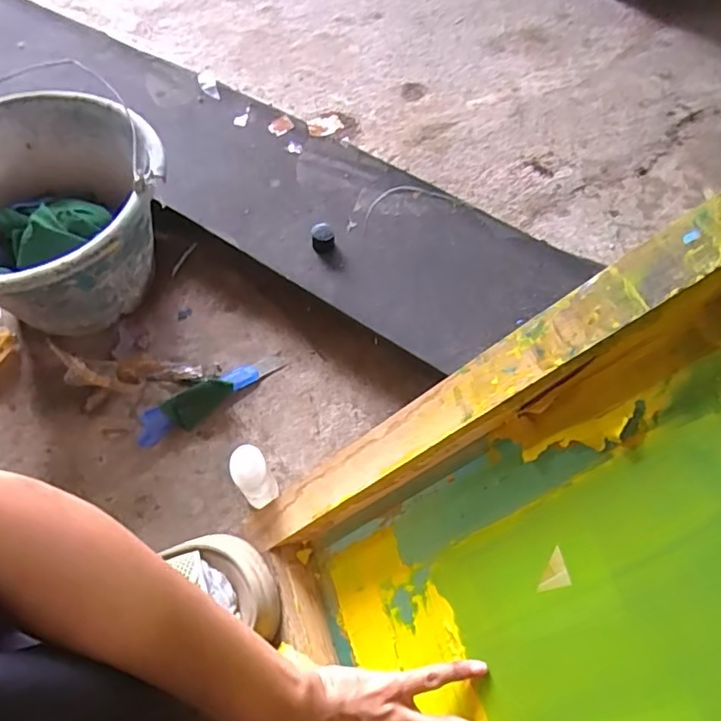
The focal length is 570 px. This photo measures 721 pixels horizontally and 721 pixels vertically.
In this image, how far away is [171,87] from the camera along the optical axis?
743 mm

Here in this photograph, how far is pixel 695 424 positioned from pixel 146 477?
46.9 centimetres

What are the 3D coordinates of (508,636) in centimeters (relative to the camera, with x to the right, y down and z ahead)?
(9.7, 18.1, 37.2)

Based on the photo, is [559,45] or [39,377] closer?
[39,377]

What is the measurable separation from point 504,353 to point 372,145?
519mm

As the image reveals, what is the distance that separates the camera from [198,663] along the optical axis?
0.297 m

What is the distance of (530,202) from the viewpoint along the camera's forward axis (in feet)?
2.440

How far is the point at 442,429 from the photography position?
0.387 m

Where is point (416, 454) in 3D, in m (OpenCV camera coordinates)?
(0.040, 0.066, 0.399)

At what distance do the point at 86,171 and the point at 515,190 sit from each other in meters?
0.525

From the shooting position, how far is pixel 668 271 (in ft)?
1.024

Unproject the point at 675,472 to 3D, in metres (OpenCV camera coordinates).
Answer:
(0.179, 0.064, 0.322)

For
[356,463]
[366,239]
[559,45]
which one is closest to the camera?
[356,463]

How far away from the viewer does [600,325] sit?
1.085 feet

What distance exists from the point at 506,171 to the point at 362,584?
1.875 ft

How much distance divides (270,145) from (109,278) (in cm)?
26.7

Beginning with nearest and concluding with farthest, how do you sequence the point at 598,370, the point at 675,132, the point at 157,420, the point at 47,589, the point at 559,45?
the point at 47,589, the point at 598,370, the point at 157,420, the point at 675,132, the point at 559,45

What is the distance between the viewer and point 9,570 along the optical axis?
0.229 metres

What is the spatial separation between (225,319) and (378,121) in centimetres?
38.9

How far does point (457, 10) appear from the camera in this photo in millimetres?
965

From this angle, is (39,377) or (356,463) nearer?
(356,463)

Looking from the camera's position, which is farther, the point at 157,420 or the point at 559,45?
the point at 559,45

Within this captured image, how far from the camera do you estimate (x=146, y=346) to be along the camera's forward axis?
632 millimetres
